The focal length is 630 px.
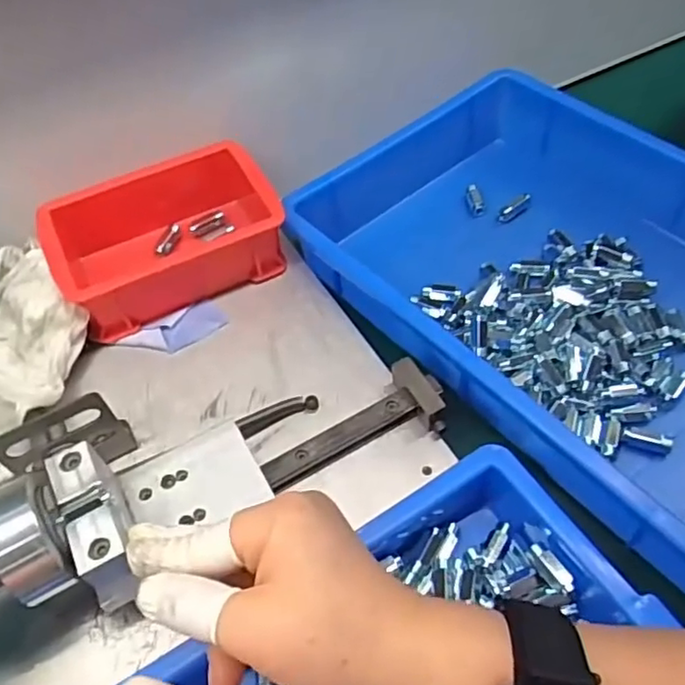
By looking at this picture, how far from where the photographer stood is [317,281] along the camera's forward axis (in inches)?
17.74

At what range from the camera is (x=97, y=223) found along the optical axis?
45.7 centimetres

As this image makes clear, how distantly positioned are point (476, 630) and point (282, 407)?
0.184 meters

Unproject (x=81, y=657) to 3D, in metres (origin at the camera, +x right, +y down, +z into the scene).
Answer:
(-0.130, 0.157, 0.315)

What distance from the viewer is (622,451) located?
37.6 cm

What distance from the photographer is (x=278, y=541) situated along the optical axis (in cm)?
24.1

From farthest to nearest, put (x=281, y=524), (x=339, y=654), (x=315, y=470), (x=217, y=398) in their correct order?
(x=217, y=398), (x=315, y=470), (x=281, y=524), (x=339, y=654)

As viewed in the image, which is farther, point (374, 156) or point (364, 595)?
point (374, 156)

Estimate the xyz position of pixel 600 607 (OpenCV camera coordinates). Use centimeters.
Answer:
(12.4, 12.7, 30.5)

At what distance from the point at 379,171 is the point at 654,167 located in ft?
0.663

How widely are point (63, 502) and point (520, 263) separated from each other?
341mm

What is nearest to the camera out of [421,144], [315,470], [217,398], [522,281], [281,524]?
[281,524]

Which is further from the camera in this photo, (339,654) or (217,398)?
(217,398)

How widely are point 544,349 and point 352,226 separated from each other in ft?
0.599

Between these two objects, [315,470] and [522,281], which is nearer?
[315,470]

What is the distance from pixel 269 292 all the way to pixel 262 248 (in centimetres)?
3.3

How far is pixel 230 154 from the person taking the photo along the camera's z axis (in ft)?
1.513

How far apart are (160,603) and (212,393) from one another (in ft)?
0.574

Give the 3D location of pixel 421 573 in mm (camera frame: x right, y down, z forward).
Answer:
(41, 121, 332)

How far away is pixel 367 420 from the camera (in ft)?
1.204

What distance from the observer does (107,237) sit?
1.522ft

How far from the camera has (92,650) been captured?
316 millimetres

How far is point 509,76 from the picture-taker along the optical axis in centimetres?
51.3
